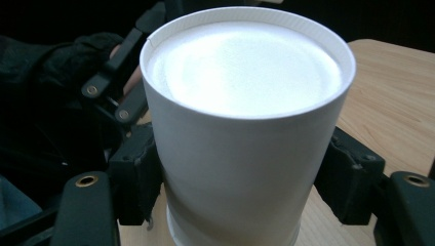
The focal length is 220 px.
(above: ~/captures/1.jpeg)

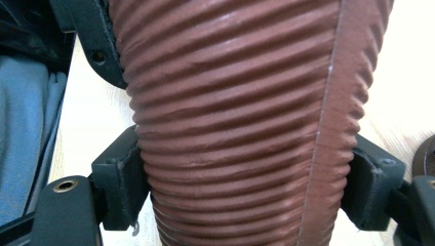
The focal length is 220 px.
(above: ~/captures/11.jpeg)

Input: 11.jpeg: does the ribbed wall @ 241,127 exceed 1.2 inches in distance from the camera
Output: Yes
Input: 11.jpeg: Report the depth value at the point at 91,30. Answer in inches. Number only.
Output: 2.6
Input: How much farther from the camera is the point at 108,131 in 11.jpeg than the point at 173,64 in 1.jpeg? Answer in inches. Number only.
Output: 5.0
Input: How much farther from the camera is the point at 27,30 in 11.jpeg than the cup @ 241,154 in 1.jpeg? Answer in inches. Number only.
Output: 6.9
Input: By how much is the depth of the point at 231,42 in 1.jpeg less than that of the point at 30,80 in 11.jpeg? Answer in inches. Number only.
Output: 5.3
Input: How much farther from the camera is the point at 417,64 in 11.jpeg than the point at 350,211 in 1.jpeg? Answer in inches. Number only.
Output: 5.7
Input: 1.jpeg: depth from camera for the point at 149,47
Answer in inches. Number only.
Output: 2.5
